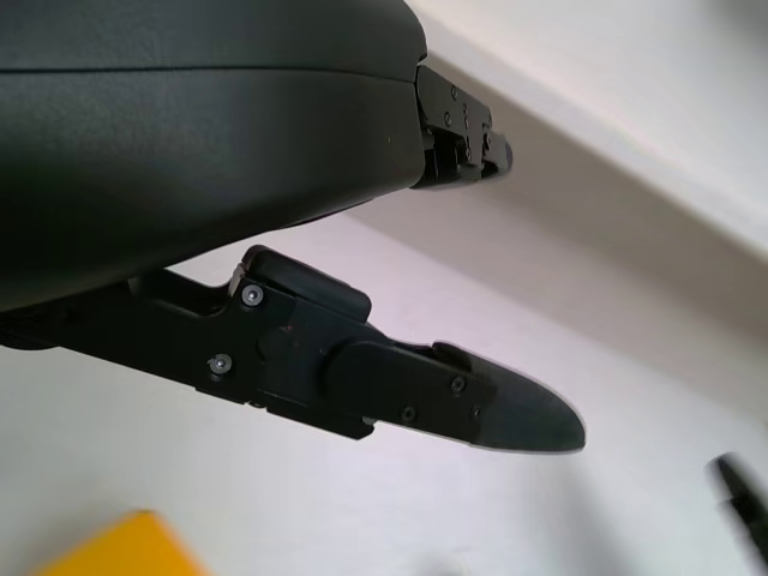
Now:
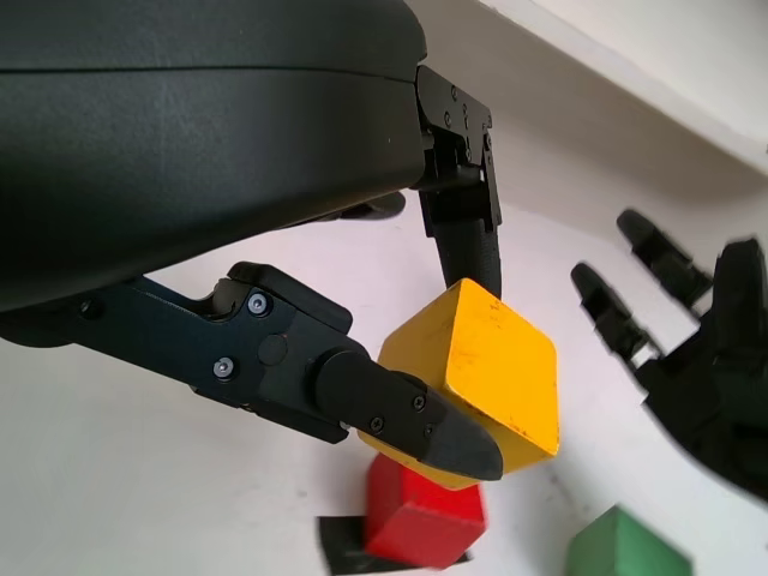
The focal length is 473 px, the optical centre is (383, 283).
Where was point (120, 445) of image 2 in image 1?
[253, 537]
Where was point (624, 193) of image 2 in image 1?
[767, 373]
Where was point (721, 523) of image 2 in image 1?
out of view
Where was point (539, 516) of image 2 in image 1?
out of view
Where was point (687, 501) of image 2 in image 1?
out of view
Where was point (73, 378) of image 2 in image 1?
[228, 464]
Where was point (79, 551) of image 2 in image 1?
out of view
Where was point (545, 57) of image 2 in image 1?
[677, 231]
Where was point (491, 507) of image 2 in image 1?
out of view
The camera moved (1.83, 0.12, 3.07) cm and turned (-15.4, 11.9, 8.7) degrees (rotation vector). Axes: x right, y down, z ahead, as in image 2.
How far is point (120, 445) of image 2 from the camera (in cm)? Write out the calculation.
In image 1: (253, 537)
Lens distortion: small
Corrected for the turn = (253, 537) rotated by (15.4, -11.9, -8.7) degrees = (191, 425)
Parallax in x = 191 - 120 = 71 px
Pixels from centre = 191 - 383 = -192 px
Depth = (focal length * move right - pixels from centre * move ahead) / parallax = (473 * 1.83 - (-192) * 3.07) / 71 = (865.59 - (-589.44)) / 71 = 1455.03 / 71 = 20.5 cm
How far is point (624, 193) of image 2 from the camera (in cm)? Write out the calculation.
In image 1: (767, 373)
Lens distortion: small
Corrected for the turn = (767, 373) rotated by (15.4, -11.9, -8.7) degrees = (625, 197)
Parallax in y = 197 - 193 = 4 px, too small to triangulate
Estimated depth ~ 58.5 cm
